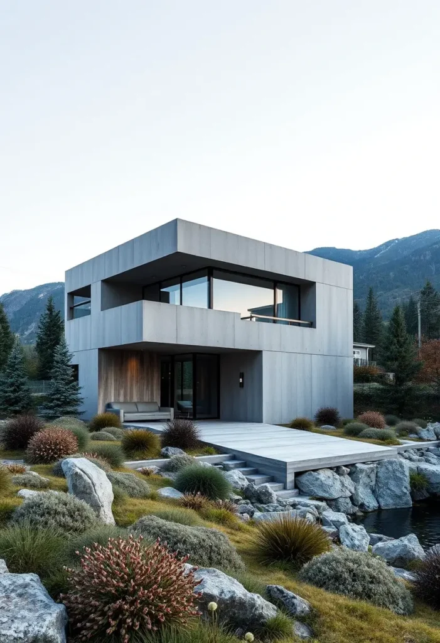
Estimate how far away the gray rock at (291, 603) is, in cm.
386.5
